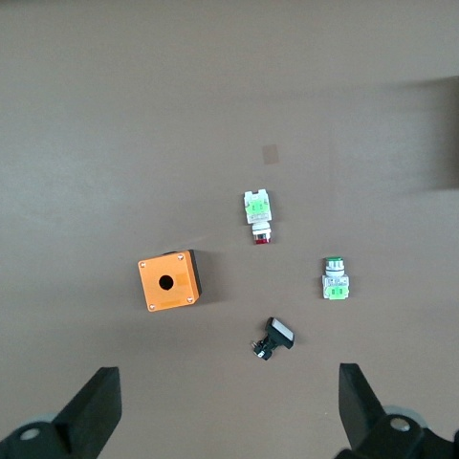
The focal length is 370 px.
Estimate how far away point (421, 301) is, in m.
0.591
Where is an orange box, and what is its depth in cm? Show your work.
Location: (170, 277)
Edge pixels: (143, 286), (197, 275)
Size in the image = sqrt((197 - 143)^2 + (286 - 275)^2) = 55 px
Actual size ≈ 8.0 cm
Distance = focal length * actual size / size in the image = 370 * 8.0 / 55 = 53.8 cm
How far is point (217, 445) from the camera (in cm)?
61.9
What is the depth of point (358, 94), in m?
0.574
